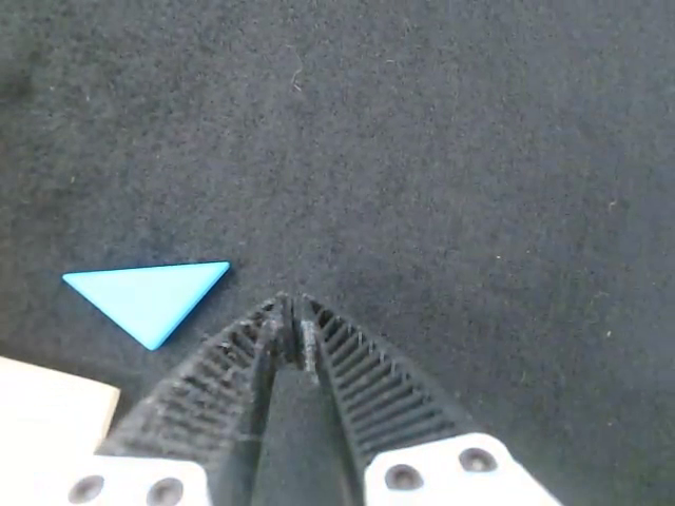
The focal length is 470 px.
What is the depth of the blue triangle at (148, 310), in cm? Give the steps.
Physical size ~ 2.5 cm
Edge pixels: (145, 266), (152, 350)
Size in pixels = sqrt((152 - 145)**2 + (350 - 266)**2) = 84 px
Distance from the camera = focal length * physical size / size in pixels = 470 * 2.5 / 84 = 14.0 cm
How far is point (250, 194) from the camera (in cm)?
15.9
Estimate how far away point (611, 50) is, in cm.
19.0
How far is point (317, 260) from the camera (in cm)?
16.0
